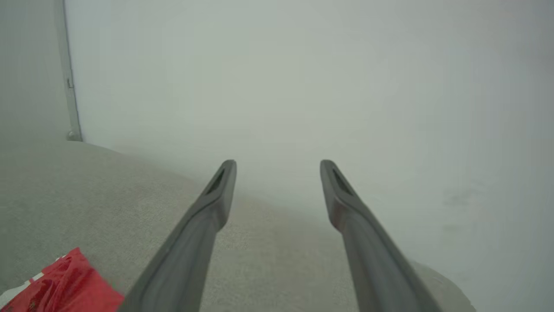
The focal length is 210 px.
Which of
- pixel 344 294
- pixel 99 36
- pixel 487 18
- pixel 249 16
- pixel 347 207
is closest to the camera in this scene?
pixel 347 207

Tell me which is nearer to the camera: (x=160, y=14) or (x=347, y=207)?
(x=347, y=207)

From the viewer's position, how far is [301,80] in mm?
573

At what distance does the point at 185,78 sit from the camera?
0.677 m

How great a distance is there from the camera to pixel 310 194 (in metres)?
0.661

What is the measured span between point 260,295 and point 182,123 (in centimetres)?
61.2

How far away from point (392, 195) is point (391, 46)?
0.383m

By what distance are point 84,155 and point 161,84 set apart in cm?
31.8

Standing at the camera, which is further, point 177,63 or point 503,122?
point 177,63

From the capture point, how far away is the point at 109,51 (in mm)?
740

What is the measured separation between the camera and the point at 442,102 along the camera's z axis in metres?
0.487

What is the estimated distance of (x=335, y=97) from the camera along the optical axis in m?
0.558

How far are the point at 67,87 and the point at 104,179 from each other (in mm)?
696

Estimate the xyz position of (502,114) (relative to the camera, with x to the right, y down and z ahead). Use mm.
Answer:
(512, -88, 455)

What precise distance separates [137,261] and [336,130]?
51.1 cm

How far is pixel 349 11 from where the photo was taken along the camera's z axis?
49.4 cm

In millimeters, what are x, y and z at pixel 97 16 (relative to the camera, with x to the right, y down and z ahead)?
(-628, -483, 712)

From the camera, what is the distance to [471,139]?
1.603ft

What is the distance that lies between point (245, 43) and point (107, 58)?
0.555 metres

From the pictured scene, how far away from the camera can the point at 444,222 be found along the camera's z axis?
562mm

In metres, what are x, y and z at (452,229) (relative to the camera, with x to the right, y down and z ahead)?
(0.482, 0.207, 0.559)

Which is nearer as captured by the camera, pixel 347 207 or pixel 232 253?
pixel 347 207

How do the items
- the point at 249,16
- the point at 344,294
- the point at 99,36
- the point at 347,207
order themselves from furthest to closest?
the point at 99,36 > the point at 249,16 > the point at 344,294 > the point at 347,207
